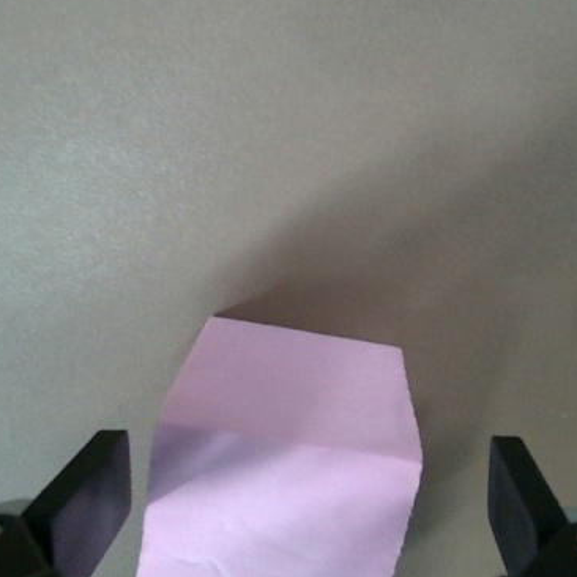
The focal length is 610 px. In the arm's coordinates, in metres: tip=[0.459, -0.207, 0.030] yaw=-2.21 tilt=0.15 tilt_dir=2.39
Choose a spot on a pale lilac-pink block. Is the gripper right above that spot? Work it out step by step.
Pale lilac-pink block: at (290, 481)
Spot straight below the gripper: (310, 466)
Gap right in the picture ≈ -0.003 m
Gap up in the picture ≈ 0.012 m, ignoring height (the point only appears below the landing spot because of the viewpoint)
Picture right, in the arm's axes = (cos(yaw), sin(yaw)) = (cos(-2.21), sin(-2.21)) = (-0.597, -0.803)
Picture up, in the arm's axes = (-sin(yaw), cos(yaw)) = (0.803, -0.597)
Move = gap right * picture right + gap up * picture up = -0.003 * (-0.597, -0.803) + 0.012 * (0.803, -0.597) = (0.011, -0.005) m
Target = tip + move = (0.459, -0.207) + (0.011, -0.005) = (0.470, -0.212) m
Distance to move = sqrt(0.011^2 + (-0.005)^2) = 0.012 m
Lined up (within 0.02 m)? 0.012 < 0.02, so yes
